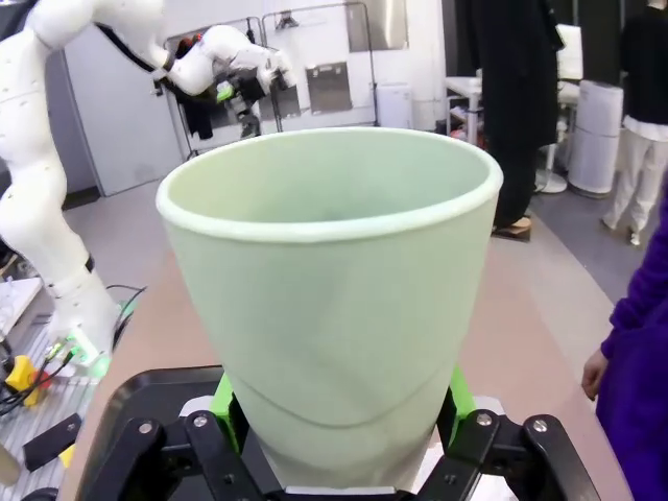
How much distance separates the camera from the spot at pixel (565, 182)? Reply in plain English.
The depth of the spot at pixel (565, 182) is 2558 mm.
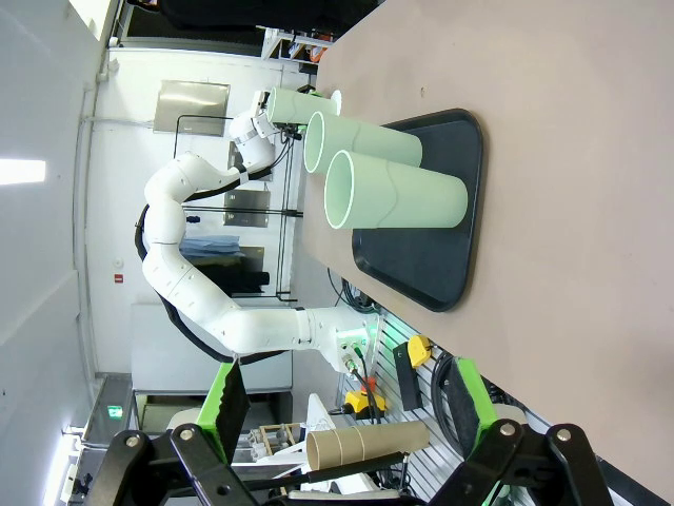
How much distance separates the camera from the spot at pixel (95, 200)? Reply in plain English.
The depth of the spot at pixel (95, 200) is 3648 mm.
